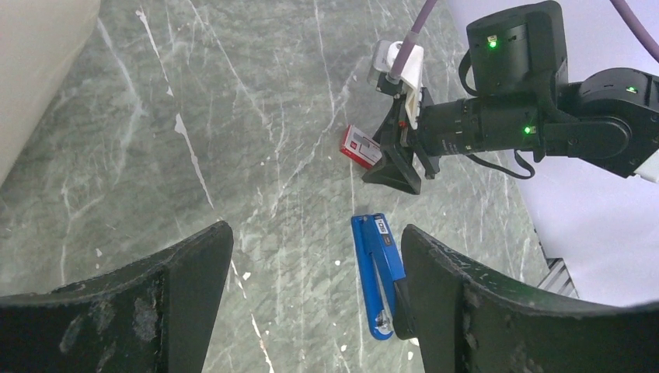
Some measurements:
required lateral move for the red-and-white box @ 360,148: Right
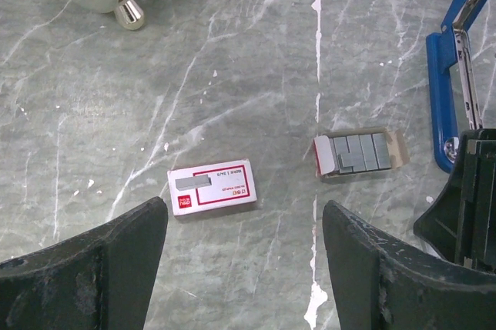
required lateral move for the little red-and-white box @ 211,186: Left
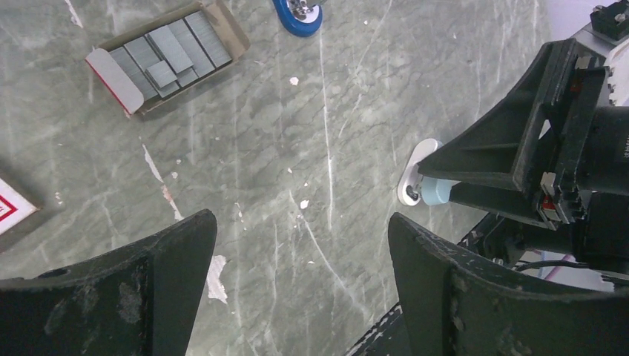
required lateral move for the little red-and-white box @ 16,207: Left
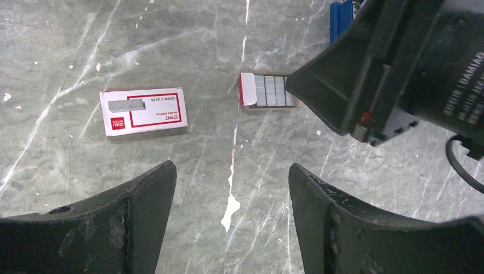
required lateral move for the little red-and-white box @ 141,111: Left
